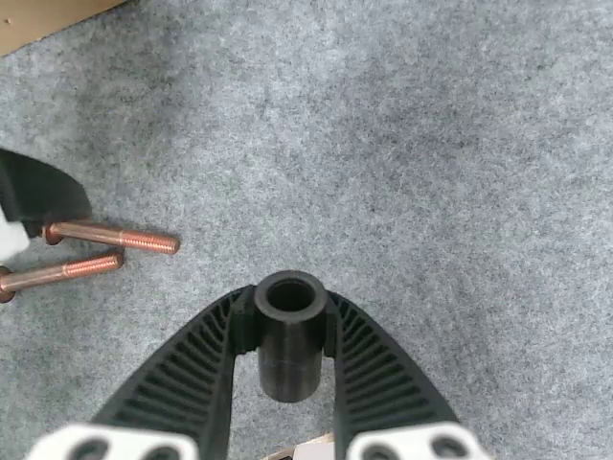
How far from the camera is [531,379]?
229 millimetres

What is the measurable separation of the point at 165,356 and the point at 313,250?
0.14m

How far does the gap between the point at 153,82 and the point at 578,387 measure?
28.0 centimetres

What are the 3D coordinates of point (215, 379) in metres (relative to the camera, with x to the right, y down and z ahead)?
(-0.021, 0.031, 0.091)

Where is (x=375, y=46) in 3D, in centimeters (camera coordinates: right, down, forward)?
(3.2, -9.8, 23.0)

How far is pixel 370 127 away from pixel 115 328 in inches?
7.05

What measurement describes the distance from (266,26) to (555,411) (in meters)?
0.26

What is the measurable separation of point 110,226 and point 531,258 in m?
0.23

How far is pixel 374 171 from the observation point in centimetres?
23.2

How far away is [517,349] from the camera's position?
0.23 metres

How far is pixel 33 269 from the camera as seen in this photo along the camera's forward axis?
0.24m

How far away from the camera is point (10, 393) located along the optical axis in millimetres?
247

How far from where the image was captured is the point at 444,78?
229 millimetres

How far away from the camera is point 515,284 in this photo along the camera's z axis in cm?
22.9

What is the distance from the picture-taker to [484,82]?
228 millimetres

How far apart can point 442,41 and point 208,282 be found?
18.0cm

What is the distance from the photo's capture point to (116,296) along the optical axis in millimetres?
242

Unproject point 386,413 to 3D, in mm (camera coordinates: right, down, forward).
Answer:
(14, 36, 84)
